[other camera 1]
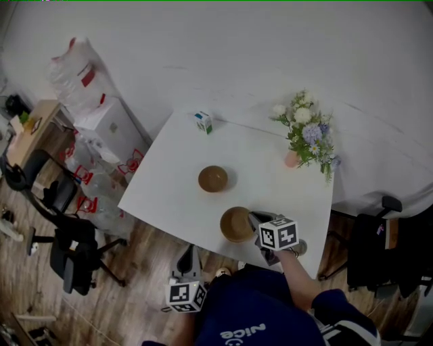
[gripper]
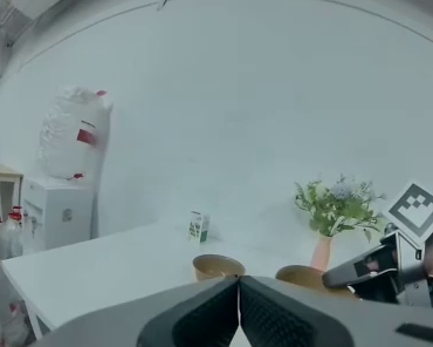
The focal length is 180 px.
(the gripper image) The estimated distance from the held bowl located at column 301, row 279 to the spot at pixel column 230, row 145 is twenty-three inches.
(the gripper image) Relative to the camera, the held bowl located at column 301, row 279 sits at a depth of nine inches.
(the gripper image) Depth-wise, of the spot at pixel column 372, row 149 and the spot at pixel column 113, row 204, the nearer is the spot at pixel column 372, row 149.
